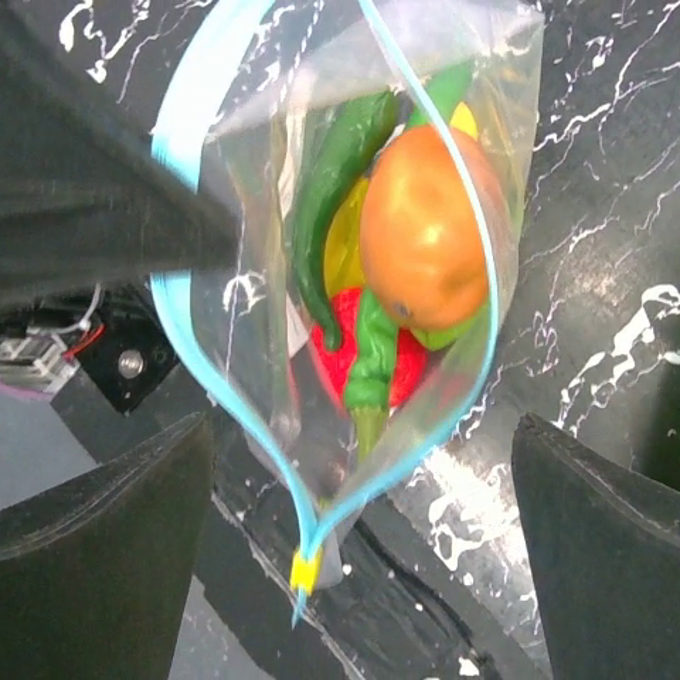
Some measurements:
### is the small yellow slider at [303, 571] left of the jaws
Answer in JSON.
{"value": true}

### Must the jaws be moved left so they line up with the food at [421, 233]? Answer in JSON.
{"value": false}

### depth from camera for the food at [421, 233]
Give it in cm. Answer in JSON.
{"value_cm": 22.1}

